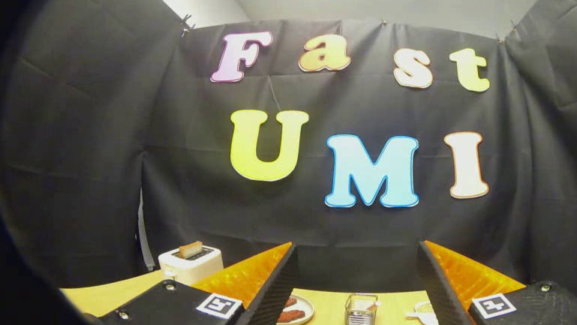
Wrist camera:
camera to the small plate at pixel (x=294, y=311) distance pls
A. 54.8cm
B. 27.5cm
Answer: A. 54.8cm
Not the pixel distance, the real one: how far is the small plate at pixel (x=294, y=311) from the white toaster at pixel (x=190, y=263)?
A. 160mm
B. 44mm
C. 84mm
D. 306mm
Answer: D. 306mm
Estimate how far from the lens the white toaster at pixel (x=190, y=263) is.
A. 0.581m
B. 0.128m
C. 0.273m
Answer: A. 0.581m
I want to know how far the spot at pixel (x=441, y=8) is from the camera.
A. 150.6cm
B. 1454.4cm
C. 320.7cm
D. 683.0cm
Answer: A. 150.6cm
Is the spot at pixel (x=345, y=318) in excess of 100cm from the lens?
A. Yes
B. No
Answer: B. No
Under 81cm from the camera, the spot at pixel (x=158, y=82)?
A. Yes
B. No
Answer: B. No
